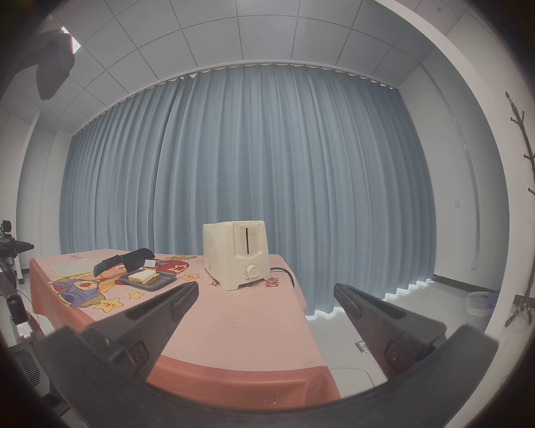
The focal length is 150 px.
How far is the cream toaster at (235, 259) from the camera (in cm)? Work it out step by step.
Physical size ≈ 15.1 cm
Edges: (233, 221), (238, 286)
Apparent size = √((238 − 233)² + (286 − 221)²) = 65 px
Depth = focal length × physical size / apparent size = 150 × 15.1 / 65 = 34.8 cm
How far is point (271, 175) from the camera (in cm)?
123.1
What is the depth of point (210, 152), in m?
1.231
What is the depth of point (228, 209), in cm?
119.3
